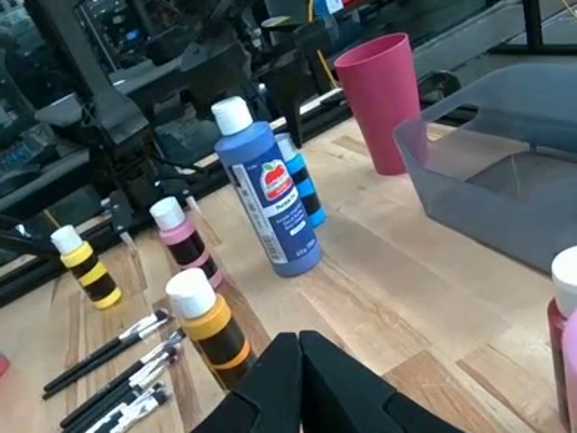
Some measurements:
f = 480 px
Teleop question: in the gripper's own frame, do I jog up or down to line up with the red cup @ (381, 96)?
up
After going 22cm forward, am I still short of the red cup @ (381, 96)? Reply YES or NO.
YES
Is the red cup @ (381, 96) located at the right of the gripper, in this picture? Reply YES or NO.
YES
